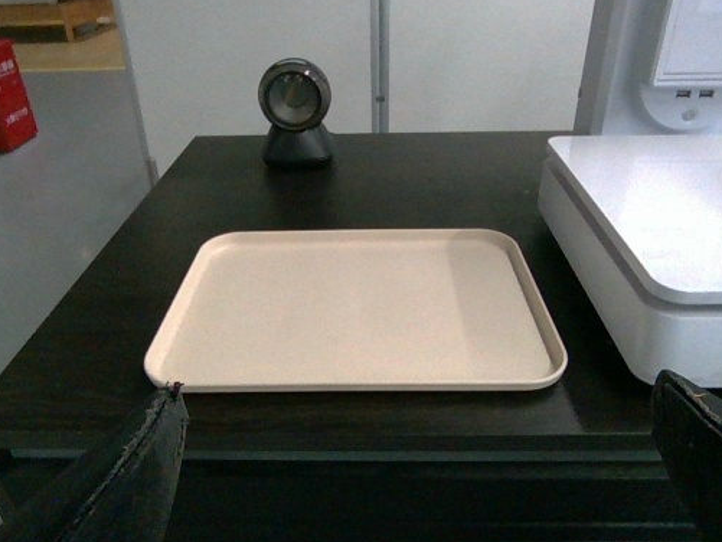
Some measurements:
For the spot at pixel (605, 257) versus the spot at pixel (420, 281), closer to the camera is the spot at pixel (605, 257).
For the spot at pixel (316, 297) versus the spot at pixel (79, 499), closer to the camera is the spot at pixel (79, 499).
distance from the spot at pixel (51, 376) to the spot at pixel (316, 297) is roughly 0.21 m
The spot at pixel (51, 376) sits 0.42 m from the camera.
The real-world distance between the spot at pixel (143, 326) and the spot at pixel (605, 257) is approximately 0.36 m.
